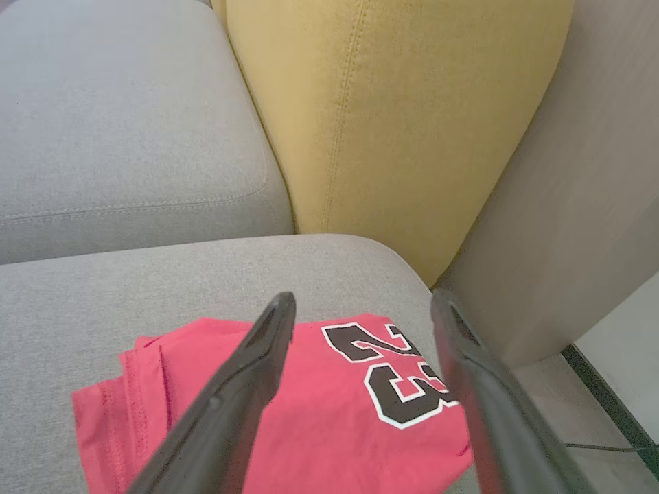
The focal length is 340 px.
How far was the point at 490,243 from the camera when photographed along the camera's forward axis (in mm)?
580

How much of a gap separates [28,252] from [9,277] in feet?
0.418

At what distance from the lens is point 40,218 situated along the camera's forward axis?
0.407 metres

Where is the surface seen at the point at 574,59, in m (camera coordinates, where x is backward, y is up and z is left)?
(-0.412, 0.238, -0.309)

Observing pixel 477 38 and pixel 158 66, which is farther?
pixel 158 66

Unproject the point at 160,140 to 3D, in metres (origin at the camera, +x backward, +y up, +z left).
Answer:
(-0.503, 0.147, 0.235)

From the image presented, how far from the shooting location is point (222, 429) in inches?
2.50

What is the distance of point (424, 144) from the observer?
0.421 metres

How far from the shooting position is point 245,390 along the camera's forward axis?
0.073m

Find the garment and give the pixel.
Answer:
[336,419]

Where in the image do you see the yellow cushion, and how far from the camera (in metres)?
[385, 103], 0.374 metres

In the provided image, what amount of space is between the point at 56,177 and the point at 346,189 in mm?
348

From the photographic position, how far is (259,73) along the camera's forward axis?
664 mm

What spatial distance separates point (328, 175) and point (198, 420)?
0.405m

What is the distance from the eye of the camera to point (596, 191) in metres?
0.409

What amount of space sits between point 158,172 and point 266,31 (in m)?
0.313

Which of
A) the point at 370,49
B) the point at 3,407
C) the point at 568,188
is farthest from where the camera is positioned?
the point at 568,188

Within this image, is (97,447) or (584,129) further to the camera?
(584,129)

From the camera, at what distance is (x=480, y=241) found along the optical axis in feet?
1.969
